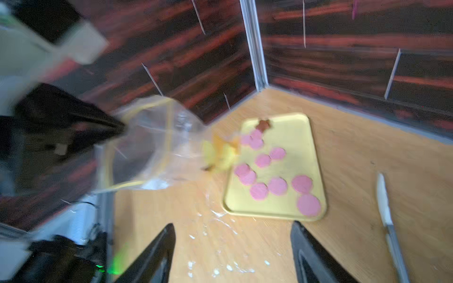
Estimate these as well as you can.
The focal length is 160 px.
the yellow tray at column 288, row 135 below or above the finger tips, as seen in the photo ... above
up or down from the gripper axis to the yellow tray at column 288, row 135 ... down
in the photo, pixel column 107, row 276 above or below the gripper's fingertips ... below
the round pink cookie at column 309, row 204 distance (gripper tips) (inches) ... 10.9
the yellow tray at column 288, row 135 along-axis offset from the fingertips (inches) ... 14.0
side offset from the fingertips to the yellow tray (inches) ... 6.6 right
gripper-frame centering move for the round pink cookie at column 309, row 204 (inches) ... 6.1 right / 6.3 down
